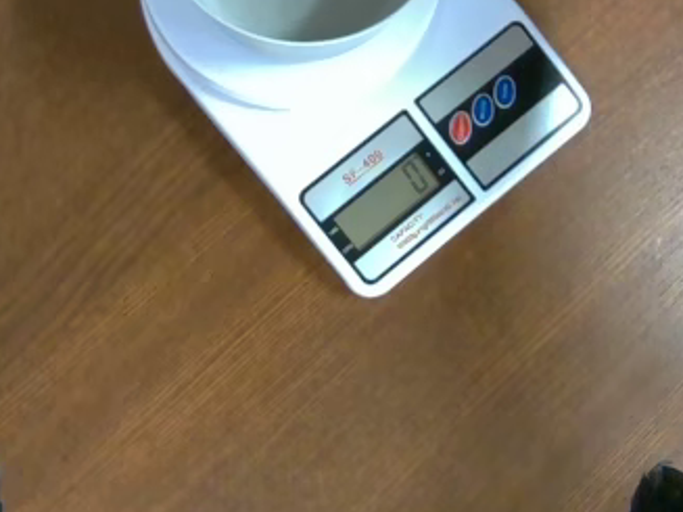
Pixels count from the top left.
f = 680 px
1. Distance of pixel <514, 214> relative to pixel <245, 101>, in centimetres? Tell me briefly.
The distance separating pixel <245, 101> and pixel <514, 214> is roughly 14.6 centimetres.
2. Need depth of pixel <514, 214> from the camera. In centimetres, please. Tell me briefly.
The z-distance from the camera to pixel <514, 214> is 34.7 centimetres.
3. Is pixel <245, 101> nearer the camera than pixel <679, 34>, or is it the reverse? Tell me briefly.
Looking at pixel <245, 101> and pixel <679, 34>, what sits nearer the lens is pixel <245, 101>.
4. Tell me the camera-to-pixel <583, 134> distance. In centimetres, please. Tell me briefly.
From the lens, pixel <583, 134> is about 35.4 centimetres away.
